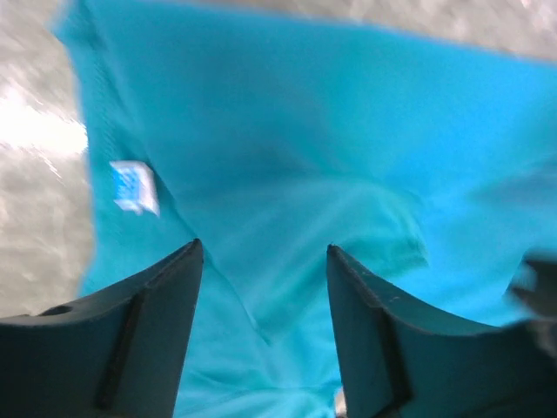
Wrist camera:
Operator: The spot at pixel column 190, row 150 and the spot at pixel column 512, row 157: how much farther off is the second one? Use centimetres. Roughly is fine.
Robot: 9 centimeters
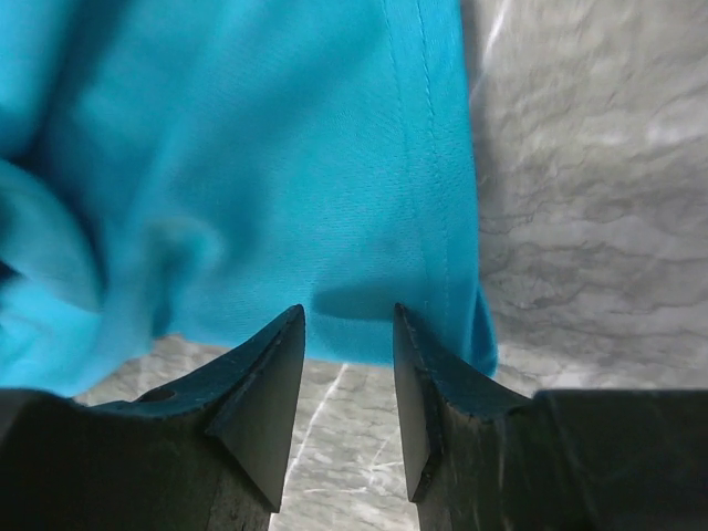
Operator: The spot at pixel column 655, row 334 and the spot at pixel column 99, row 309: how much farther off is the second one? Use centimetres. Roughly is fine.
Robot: 8 centimeters
